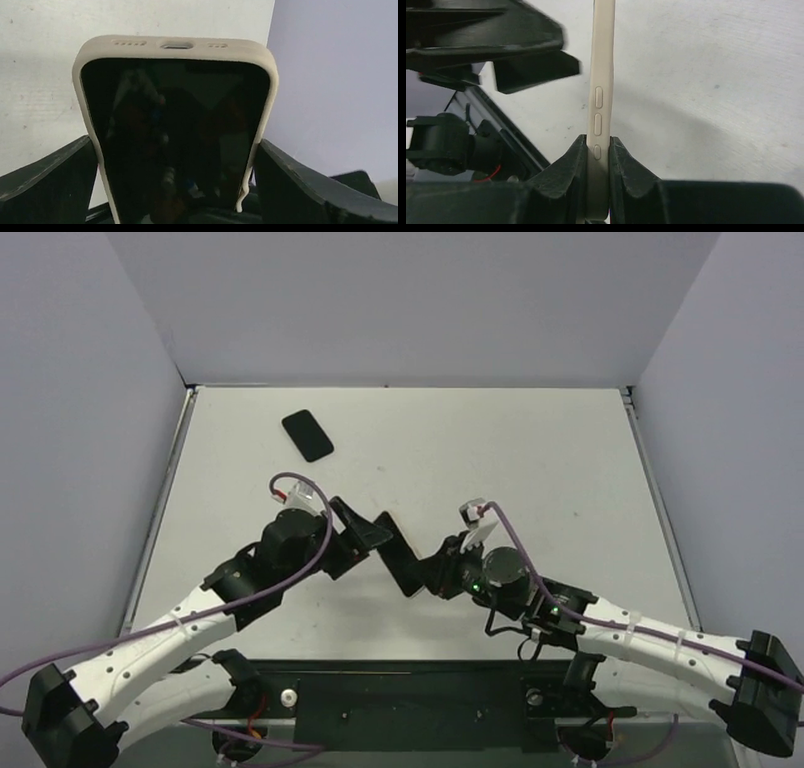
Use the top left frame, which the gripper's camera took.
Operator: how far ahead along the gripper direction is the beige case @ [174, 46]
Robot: Still 0.3 inches.
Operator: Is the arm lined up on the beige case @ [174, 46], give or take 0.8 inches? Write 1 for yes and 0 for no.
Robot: 0
